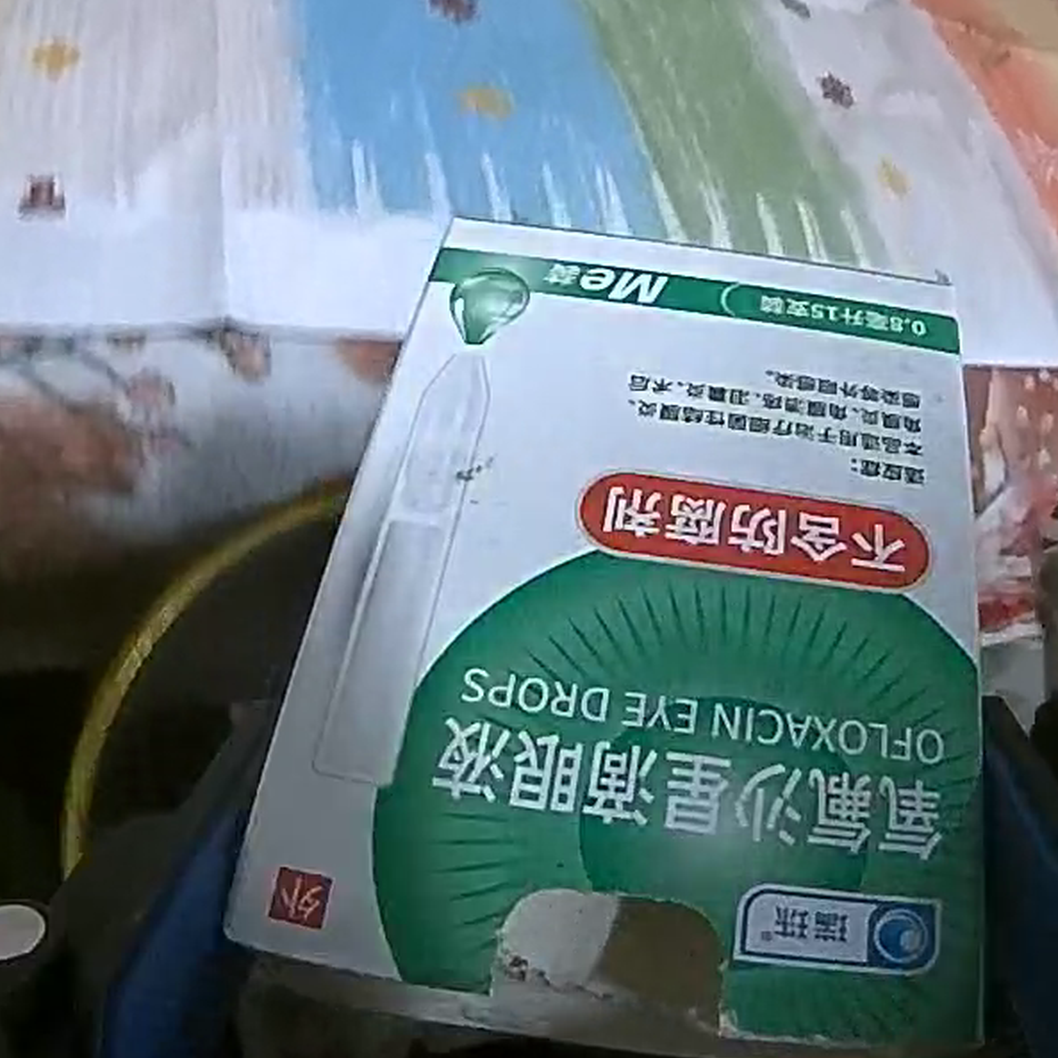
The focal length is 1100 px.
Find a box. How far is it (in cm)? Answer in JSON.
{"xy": [630, 746], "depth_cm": 10.1}
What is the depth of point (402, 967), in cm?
8.7
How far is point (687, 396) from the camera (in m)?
0.13
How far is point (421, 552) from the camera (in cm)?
11.2
